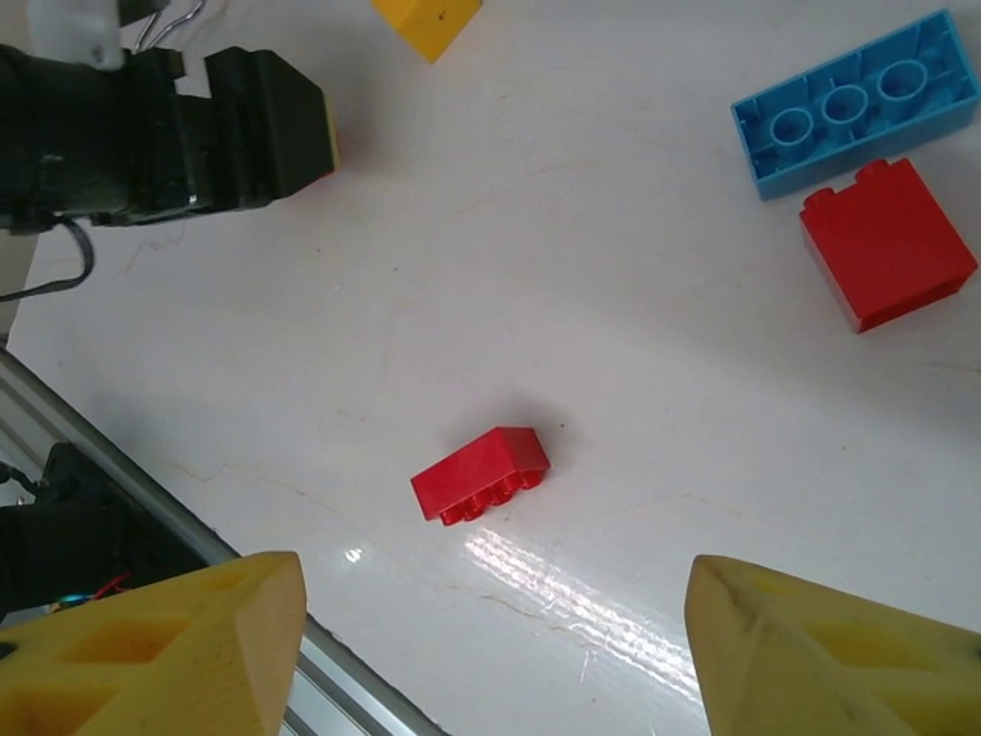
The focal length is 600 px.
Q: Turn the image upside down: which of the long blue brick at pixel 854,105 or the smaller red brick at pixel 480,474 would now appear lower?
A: The long blue brick.
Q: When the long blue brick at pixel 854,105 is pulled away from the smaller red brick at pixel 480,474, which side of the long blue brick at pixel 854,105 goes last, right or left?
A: Left.
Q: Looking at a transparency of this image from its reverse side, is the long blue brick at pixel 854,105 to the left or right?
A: Left.
